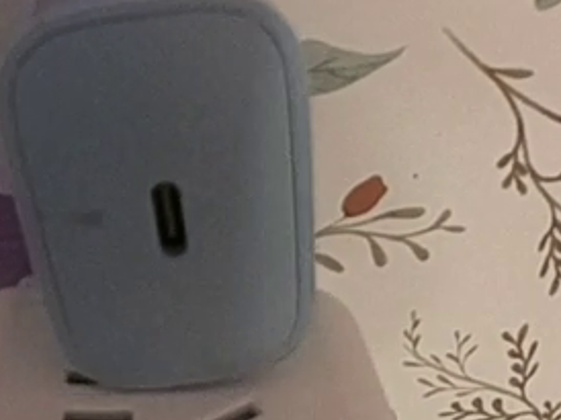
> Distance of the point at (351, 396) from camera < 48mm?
no
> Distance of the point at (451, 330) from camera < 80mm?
no
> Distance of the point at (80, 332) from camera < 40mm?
no
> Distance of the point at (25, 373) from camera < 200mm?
yes
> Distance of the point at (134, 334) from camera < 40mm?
no
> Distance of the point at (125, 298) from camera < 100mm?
yes
